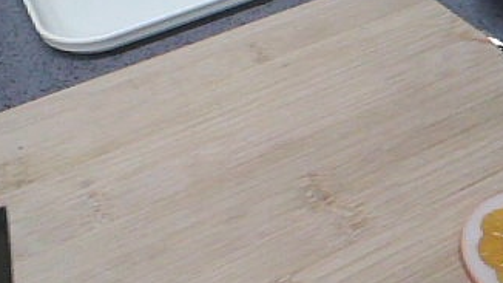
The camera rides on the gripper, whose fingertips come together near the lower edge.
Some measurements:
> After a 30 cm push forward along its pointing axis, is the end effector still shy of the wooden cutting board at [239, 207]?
No
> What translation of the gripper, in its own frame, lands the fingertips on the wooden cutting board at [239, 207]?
Left by 0.6 cm, down by 8.2 cm, forward by 15.3 cm
